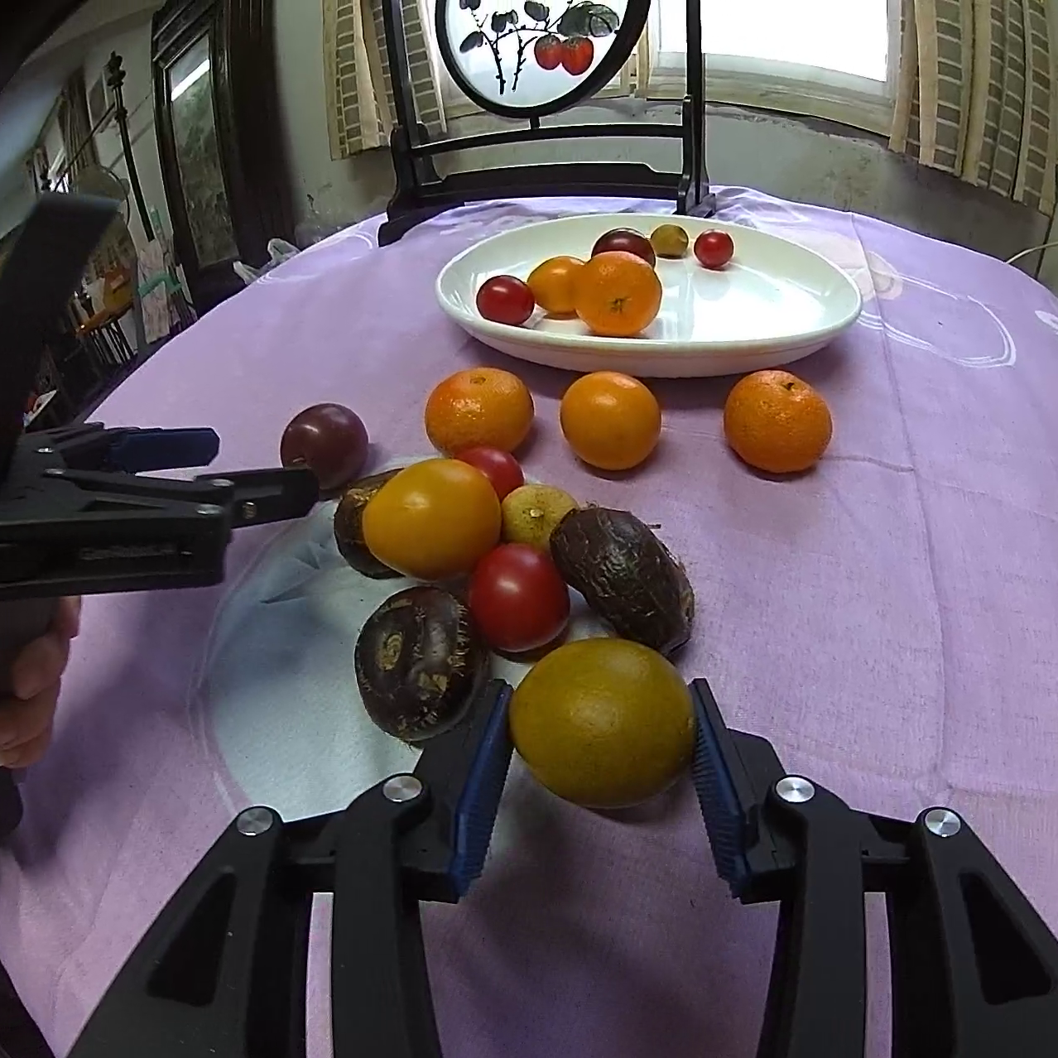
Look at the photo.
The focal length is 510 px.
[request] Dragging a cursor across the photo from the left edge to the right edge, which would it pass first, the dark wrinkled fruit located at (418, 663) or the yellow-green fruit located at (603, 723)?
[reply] The dark wrinkled fruit.
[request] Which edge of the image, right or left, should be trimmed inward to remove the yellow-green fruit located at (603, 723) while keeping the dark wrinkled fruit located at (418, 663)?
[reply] Right.
